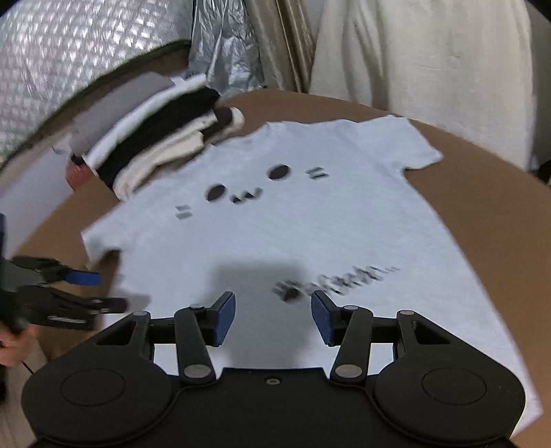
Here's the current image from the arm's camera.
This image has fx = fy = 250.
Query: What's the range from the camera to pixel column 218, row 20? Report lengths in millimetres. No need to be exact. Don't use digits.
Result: Seven hundred seventy-six millimetres
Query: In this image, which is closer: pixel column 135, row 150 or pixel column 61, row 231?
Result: Pixel column 135, row 150
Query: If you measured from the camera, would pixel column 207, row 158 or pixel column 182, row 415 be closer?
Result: Pixel column 182, row 415
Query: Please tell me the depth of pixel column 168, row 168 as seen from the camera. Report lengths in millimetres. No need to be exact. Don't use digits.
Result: Four hundred eighty-nine millimetres
